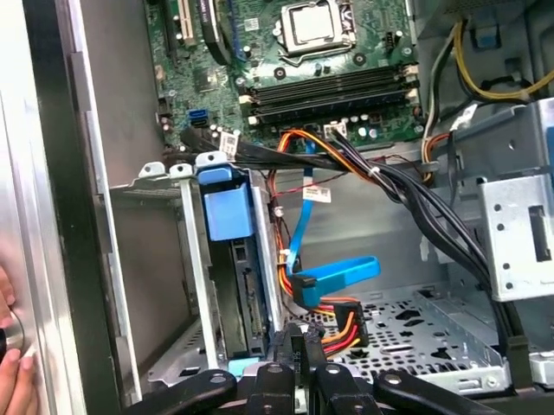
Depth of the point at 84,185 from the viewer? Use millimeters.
174 mm
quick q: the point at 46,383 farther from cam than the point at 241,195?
yes
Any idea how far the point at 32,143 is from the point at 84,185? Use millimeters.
253 mm
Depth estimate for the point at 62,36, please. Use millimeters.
175 mm
